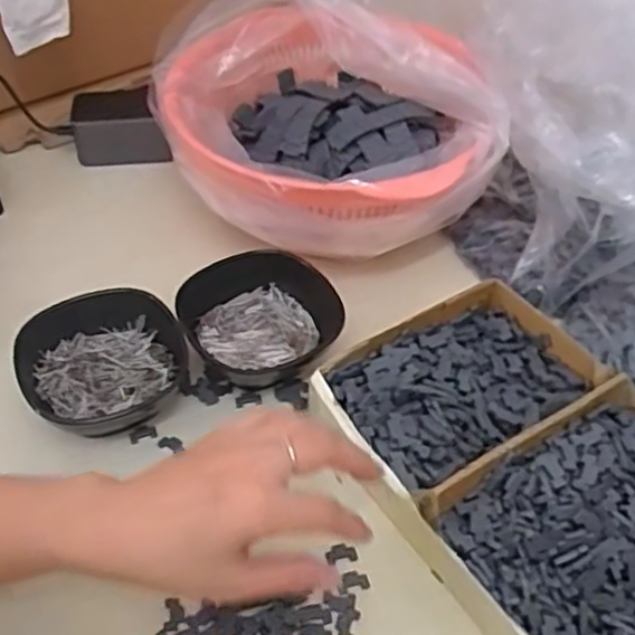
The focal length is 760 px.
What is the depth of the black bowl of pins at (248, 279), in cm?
54.4
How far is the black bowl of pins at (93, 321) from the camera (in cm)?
51.7
